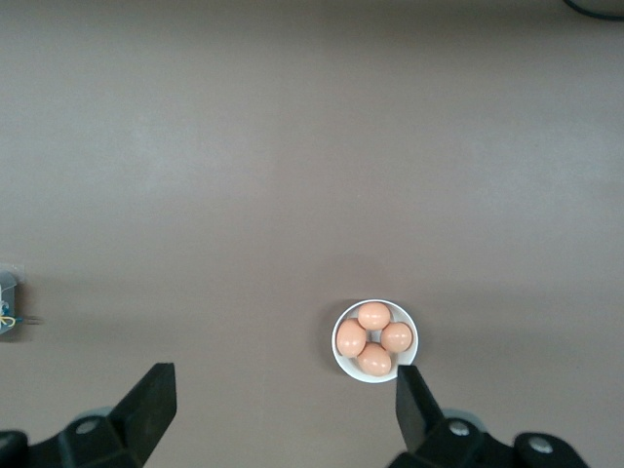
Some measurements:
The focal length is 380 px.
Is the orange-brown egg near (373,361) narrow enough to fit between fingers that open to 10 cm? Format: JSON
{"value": true}

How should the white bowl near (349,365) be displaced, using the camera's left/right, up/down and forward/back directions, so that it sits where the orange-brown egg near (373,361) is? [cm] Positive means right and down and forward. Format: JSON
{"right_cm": 3.1, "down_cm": -1.2, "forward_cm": -2.0}

